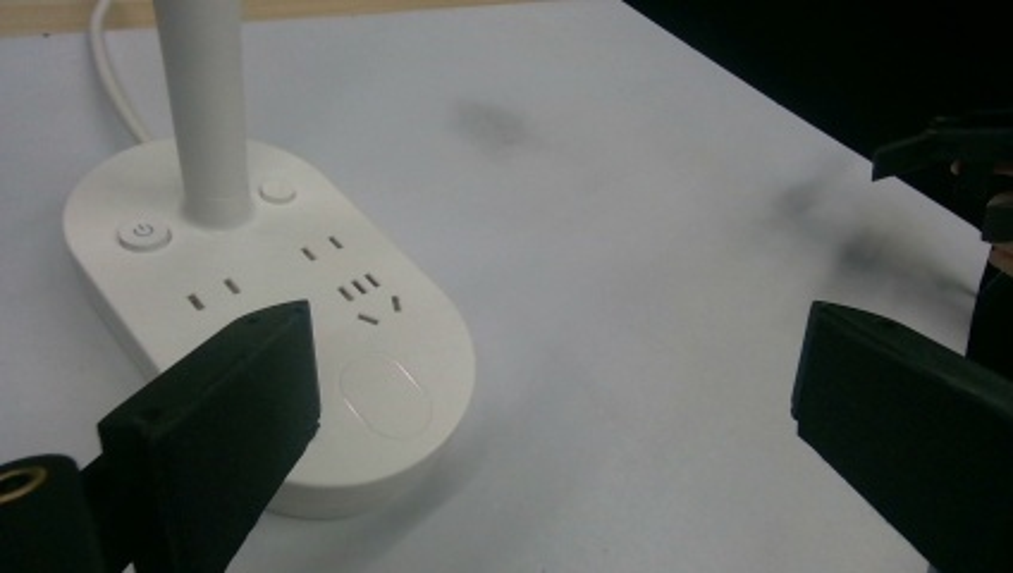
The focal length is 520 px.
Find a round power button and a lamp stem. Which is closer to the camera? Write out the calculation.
Round power button: pixel (144, 235), depth ≈ 18.4 cm
Lamp stem: pixel (209, 108), depth ≈ 16.4 cm
Compare the depths: 16.4 < 18.4
Closer: lamp stem
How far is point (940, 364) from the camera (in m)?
0.067
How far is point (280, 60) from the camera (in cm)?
34.0
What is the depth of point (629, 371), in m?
0.263
